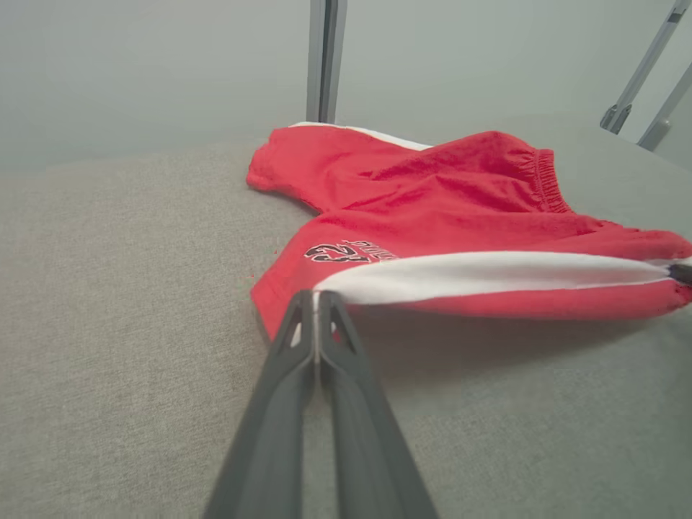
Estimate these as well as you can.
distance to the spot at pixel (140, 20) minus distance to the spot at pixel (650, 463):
12 in
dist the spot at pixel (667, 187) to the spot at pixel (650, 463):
15 in
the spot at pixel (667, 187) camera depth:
18 in
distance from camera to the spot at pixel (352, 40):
27 in
